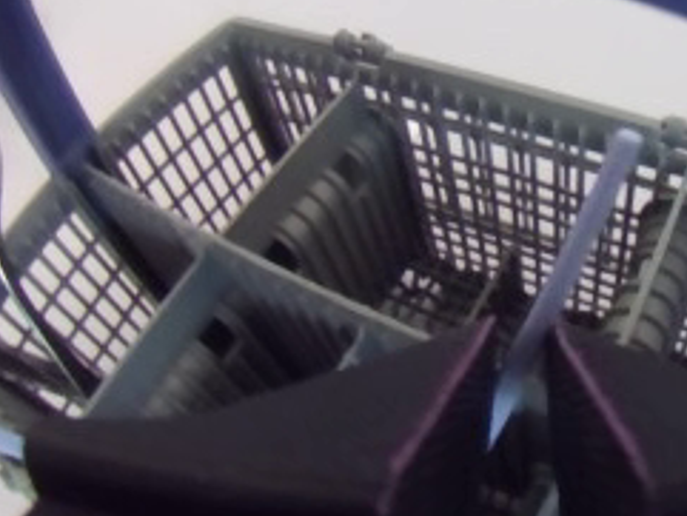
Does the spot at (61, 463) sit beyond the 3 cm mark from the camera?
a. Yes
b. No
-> a
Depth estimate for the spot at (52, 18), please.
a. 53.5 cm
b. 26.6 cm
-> a
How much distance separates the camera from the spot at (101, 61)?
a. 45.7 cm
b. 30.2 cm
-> a
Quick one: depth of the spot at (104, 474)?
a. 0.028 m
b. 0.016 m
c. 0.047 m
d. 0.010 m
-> c
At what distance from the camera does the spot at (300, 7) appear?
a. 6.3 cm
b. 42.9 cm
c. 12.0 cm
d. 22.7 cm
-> b
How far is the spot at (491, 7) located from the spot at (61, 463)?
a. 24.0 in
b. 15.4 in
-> b
